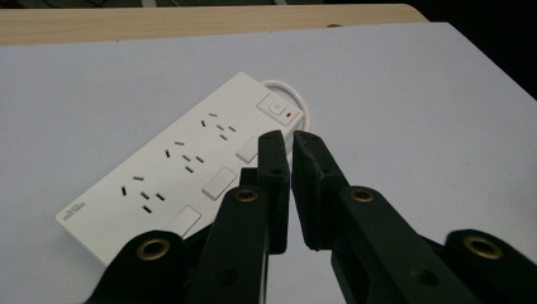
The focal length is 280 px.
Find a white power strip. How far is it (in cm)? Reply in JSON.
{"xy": [184, 167], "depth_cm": 22.4}
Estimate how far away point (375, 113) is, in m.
0.345
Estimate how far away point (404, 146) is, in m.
0.325
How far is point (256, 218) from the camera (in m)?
0.065
